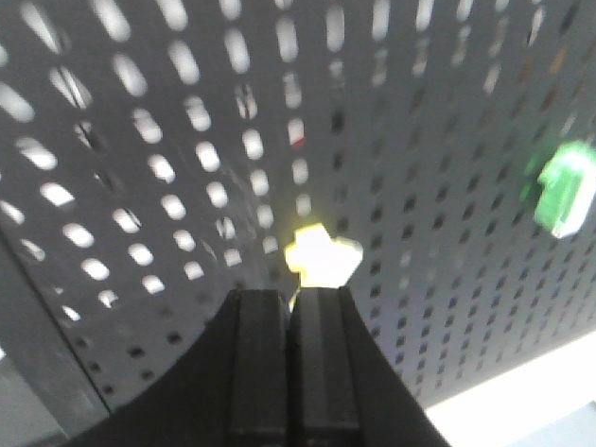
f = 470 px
<question>Locate a green toggle and estimate the distance from the camera (inches). It may not be in the frame, in which case answer "missing".</question>
<answer>(568, 190), 8.4 in</answer>
<question>How far from the camera would you say the yellow switch is (inches)? Leave out the unit. It may not be in the frame, in which case answer "missing".</question>
<answer>7.6</answer>
<question>What's the depth of the point at (419, 84) in this frame (inches)? Leave out the unit.</question>
<answer>6.8</answer>
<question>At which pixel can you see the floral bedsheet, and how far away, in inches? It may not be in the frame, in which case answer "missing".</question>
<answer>missing</answer>
